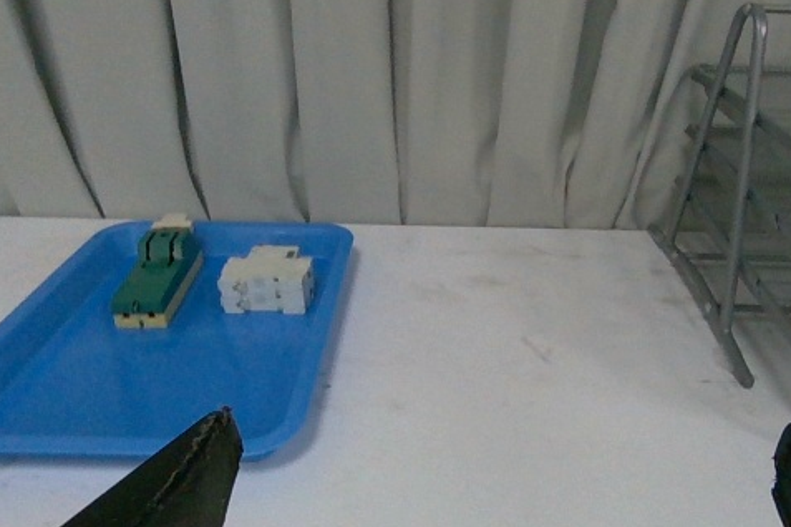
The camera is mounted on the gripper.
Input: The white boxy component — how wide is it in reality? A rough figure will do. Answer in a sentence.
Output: To grasp the white boxy component, the gripper must open about 8 centimetres.
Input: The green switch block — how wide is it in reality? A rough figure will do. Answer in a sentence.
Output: To grasp the green switch block, the gripper must open about 5 centimetres.
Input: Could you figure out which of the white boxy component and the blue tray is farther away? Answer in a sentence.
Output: Of the white boxy component and the blue tray, the camera is farther from the white boxy component.
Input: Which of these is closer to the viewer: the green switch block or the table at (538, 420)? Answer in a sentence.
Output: Of the two, the green switch block and the table, the one nearest the camera is the table.
